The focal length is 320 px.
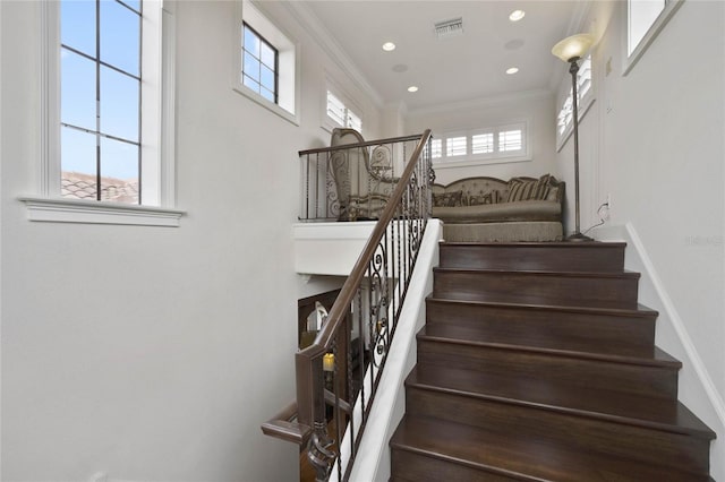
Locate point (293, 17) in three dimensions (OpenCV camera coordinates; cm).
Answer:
(-75, -245, 346)

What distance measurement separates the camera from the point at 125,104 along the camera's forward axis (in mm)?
2068

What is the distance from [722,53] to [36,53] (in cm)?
301

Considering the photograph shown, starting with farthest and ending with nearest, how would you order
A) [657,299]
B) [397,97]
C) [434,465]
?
[397,97] > [657,299] > [434,465]

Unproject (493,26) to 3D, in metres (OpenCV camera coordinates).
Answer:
(1.48, -2.43, 3.58)

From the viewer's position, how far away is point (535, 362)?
166 centimetres

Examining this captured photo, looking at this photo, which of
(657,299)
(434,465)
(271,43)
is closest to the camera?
(434,465)

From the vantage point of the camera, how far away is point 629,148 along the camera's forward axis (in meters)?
2.12

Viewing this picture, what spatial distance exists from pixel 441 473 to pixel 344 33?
14.2 feet

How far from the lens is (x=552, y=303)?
1956mm

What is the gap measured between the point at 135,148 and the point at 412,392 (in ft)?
7.66

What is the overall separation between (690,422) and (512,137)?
4.94 m

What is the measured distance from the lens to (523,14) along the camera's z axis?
3377 mm

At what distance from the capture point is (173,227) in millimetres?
2191

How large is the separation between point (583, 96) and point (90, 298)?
4464mm

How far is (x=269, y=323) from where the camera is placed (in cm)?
306

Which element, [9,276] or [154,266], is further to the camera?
[154,266]

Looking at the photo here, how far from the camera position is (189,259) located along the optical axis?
7.57 ft

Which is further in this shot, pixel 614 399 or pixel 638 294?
pixel 638 294

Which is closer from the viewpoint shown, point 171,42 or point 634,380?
point 634,380

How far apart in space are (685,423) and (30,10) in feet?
11.3

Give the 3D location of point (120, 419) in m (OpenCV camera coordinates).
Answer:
(-1.45, 1.07, 1.90)

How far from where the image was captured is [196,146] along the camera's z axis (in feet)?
7.74
